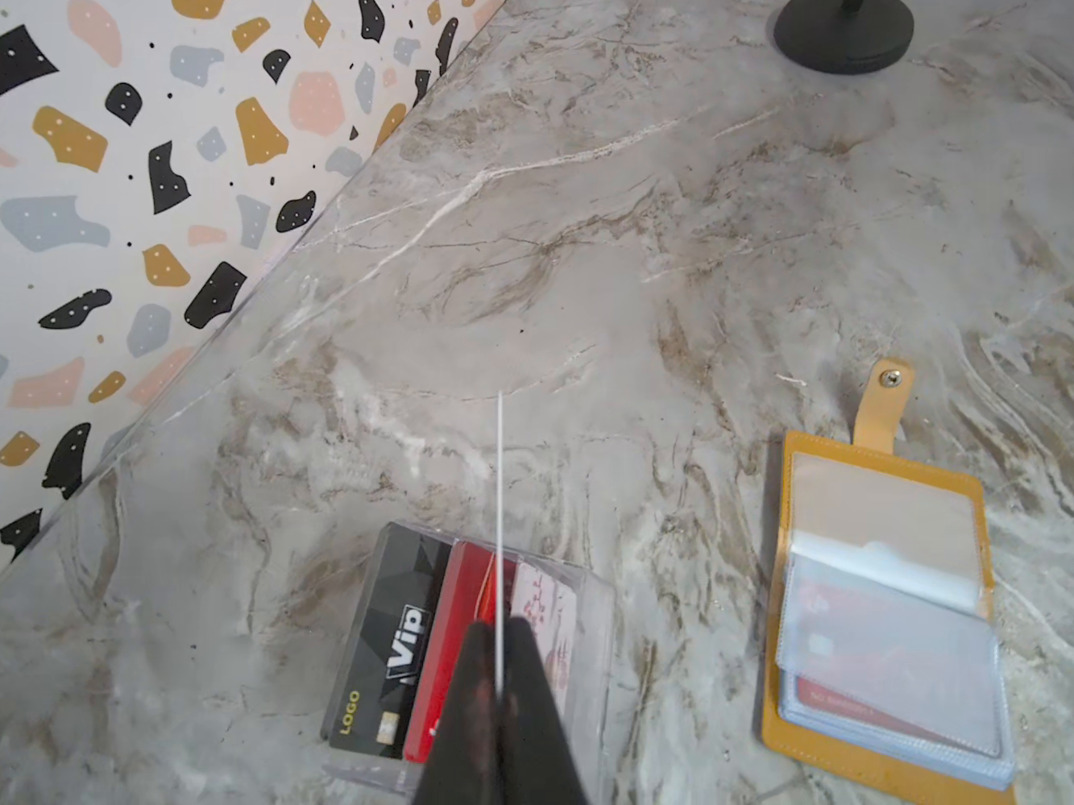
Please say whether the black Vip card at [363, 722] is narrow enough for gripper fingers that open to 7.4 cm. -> yes
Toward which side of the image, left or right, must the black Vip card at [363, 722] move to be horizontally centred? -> right
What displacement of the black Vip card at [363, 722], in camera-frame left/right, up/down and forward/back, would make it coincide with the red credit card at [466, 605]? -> 4.3 cm right, 3.6 cm up, 2.4 cm forward
